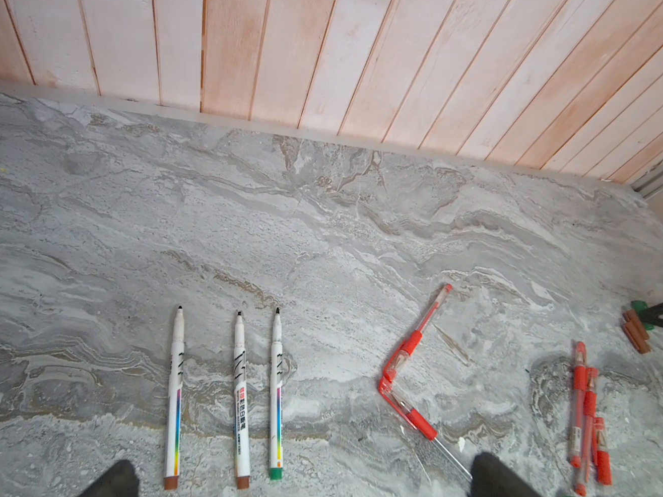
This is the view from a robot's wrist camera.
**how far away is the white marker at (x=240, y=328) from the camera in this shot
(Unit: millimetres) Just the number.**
303

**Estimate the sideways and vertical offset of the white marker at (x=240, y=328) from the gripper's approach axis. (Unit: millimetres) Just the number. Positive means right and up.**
(-53, -84)

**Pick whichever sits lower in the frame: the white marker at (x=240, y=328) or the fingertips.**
The fingertips.

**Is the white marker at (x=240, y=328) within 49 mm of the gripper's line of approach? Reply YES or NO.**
NO.

